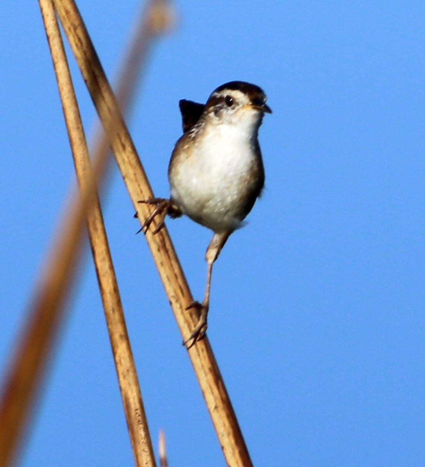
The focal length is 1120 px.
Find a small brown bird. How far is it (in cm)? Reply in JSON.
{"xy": [215, 171], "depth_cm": 37.2}
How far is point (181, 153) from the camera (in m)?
0.38
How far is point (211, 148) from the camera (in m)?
0.37
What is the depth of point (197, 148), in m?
0.38
